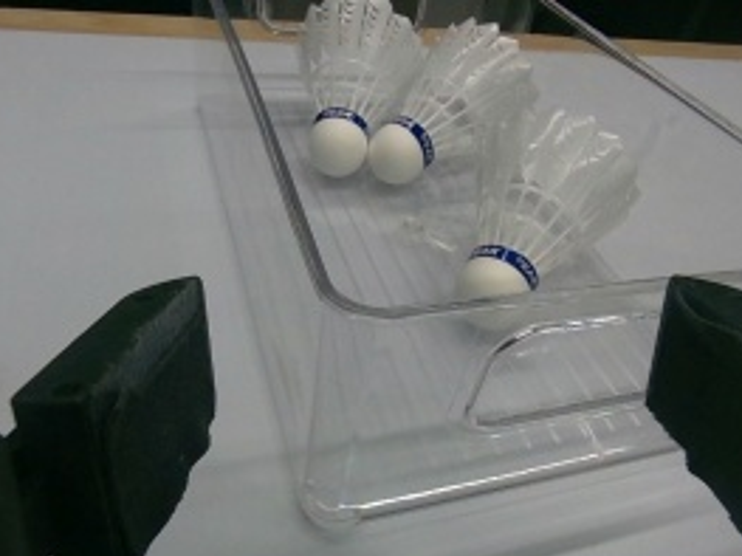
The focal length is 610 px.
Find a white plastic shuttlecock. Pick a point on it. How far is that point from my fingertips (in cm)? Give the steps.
Where the fingertips would meet: at (444, 350), depth ≈ 11.2 cm
White plastic shuttlecock: at (469, 91), depth ≈ 26.9 cm
Forward = object depth − fingertip depth = 26.9 − 11.2 = 15.7 cm
Right of the fingertips ≈ 2.5 cm
Down from the fingertips ≈ -11.1 cm
Total distance = √(forward² + right² + down²) = √(15.7² + 2.5² + (-11.1)²) = 19.4 cm
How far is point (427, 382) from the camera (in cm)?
12.3
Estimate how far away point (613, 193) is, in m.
0.22
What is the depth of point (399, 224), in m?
0.26
